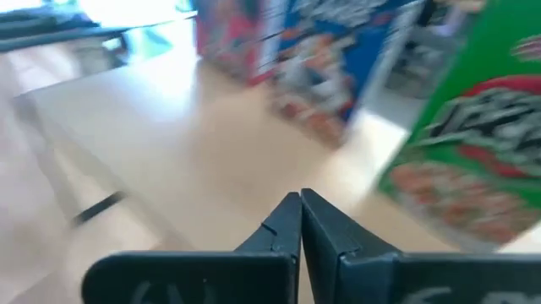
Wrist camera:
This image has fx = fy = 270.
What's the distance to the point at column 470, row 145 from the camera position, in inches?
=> 5.4 in.
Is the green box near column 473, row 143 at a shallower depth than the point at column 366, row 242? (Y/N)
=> N.
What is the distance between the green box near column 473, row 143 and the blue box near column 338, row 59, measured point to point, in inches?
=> 3.5 in.
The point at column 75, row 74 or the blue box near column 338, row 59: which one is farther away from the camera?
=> The point at column 75, row 74.
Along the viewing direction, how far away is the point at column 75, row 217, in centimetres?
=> 28.0 cm.
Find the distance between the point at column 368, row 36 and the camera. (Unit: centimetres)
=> 15.5 cm.
